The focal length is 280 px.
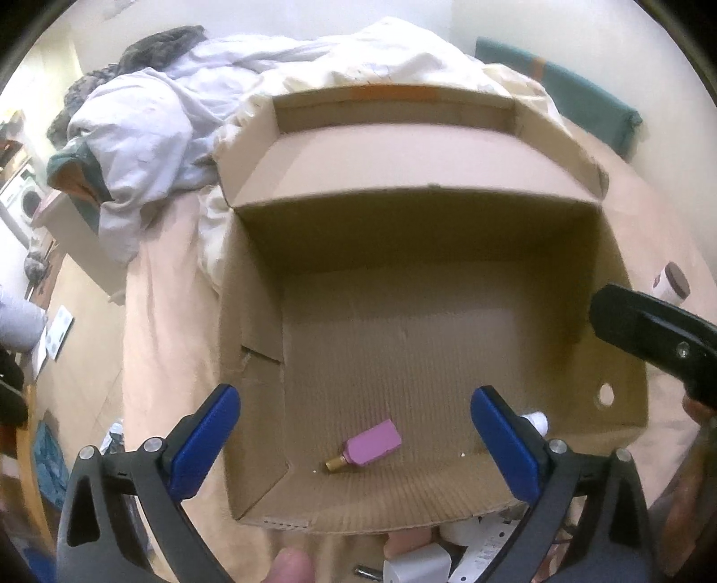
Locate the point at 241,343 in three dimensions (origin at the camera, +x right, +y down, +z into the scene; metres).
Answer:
(-0.067, 0.022, 0.151)

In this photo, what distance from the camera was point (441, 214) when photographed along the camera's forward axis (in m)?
0.171

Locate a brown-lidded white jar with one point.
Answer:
(671,284)

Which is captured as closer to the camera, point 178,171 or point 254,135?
point 254,135

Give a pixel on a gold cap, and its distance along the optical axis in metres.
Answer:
(337, 463), 0.188 metres

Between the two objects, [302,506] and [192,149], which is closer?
[302,506]

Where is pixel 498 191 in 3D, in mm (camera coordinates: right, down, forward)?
(92, -73, 149)

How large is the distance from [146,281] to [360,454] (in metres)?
0.337

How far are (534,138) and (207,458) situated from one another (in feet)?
1.220

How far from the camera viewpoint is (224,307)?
0.136m

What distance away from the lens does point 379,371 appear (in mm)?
220

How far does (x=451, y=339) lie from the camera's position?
0.226 meters

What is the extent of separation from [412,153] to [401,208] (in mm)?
63

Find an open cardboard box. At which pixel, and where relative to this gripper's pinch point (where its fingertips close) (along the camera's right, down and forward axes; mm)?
(448, 242), offset (76, -85, 79)

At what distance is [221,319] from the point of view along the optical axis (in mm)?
131

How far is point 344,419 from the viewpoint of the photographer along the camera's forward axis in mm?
208

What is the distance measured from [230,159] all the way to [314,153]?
7.2 cm

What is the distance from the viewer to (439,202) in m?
0.160

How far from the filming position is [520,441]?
6.5 cm
